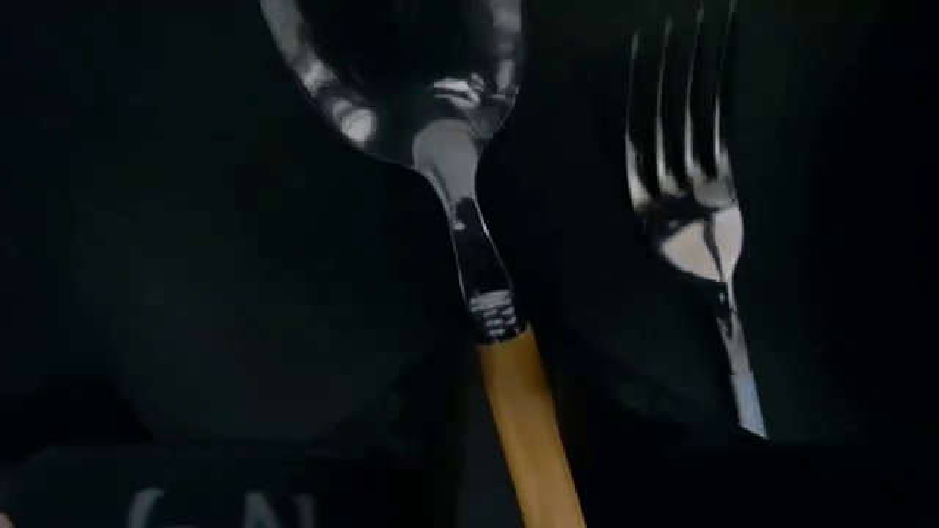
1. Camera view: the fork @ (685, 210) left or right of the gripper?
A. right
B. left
A.
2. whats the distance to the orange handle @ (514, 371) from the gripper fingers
0.4 inches
